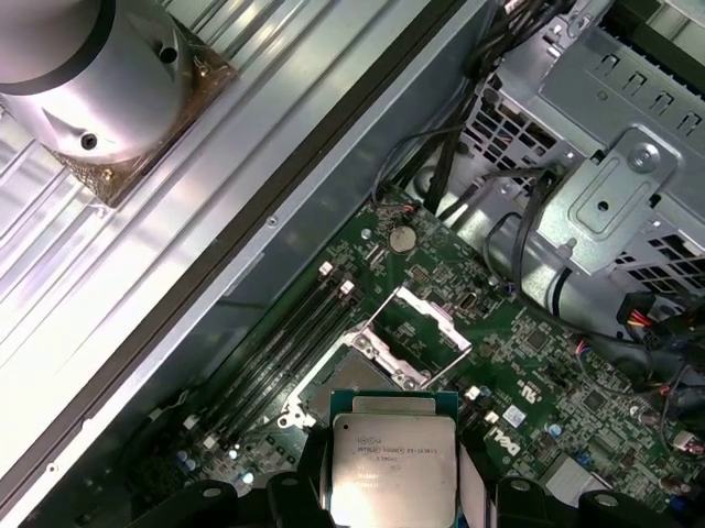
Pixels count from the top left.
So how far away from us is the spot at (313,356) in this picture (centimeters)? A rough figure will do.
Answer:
Around 33 cm.
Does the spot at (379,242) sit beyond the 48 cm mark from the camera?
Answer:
Nope.
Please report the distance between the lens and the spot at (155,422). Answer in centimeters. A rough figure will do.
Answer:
Around 29 cm.
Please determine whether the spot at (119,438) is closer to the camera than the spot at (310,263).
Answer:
Yep.
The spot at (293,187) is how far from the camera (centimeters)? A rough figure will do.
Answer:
Around 19 cm.
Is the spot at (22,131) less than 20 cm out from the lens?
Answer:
Nope.
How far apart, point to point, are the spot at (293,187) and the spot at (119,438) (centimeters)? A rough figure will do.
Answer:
Around 19 cm.
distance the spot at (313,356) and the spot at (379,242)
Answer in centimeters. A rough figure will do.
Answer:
Around 10 cm.
